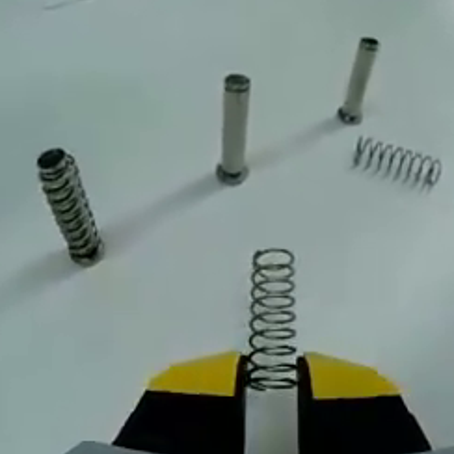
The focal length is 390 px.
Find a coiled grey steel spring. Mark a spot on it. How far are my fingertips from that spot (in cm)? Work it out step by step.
Where the fingertips would meet: pixel (290, 360), depth ≈ 11.6 cm
Coiled grey steel spring: pixel (376, 157), depth ≈ 23.8 cm
Ahead = object depth - fingertip depth = 23.8 - 11.6 = 12.2 cm
Right of the fingertips ≈ 5.7 cm
Down from the fingertips ≈ -7.0 cm
Total distance = √(ahead² + right² + down²) = √(12.2² + 5.7² + (-7.0)²) = 15.2 cm
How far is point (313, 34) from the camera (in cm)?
35.9
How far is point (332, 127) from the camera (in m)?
0.25
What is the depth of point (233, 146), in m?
0.19
